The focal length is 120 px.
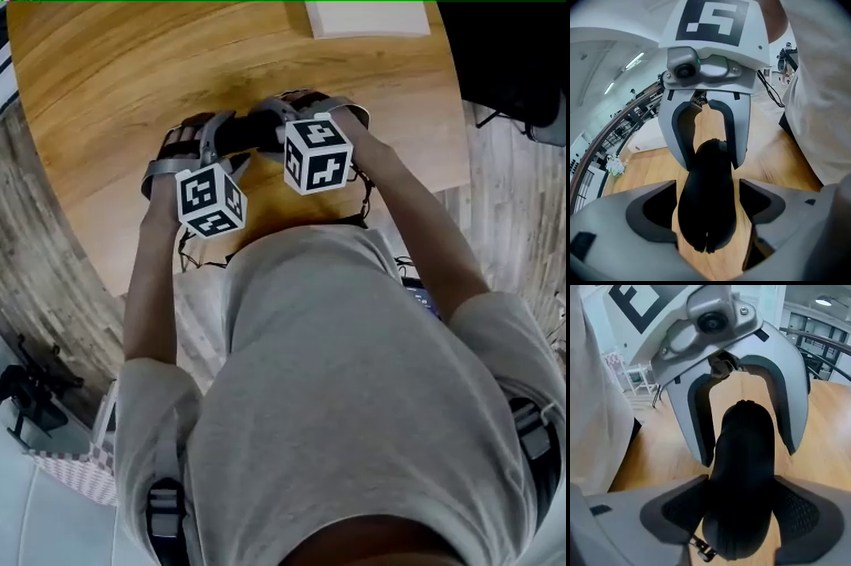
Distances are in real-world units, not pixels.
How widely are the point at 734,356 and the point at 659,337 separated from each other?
2.80 inches

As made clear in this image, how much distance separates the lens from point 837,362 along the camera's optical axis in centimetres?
307.5

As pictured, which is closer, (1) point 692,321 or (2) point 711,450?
(1) point 692,321

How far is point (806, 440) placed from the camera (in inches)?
8.69

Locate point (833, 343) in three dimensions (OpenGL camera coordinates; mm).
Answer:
(1008, 703, -547)

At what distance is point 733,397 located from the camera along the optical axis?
0.353m

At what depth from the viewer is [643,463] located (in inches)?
9.33

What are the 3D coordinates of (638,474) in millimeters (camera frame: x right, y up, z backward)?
(-143, -95, -223)

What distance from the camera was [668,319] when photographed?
3.03 inches

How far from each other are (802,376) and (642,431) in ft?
1.113

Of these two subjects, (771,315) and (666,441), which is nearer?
(666,441)

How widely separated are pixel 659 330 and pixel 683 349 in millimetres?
27

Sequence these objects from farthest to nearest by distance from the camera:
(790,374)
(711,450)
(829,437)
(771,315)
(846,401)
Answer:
(771,315), (846,401), (829,437), (711,450), (790,374)

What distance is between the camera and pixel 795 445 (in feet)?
0.325

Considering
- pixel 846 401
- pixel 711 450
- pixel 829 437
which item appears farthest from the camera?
pixel 846 401

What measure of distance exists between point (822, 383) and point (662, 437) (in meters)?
0.671

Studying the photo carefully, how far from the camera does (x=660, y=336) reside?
0.093 meters

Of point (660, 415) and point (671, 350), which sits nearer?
point (671, 350)

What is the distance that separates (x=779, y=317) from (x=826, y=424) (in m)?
2.362

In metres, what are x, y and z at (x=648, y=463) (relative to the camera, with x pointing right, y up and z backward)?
(-0.127, -0.076, -0.237)

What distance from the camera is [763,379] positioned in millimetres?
423

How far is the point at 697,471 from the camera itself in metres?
0.216

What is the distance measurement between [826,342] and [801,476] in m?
1.302
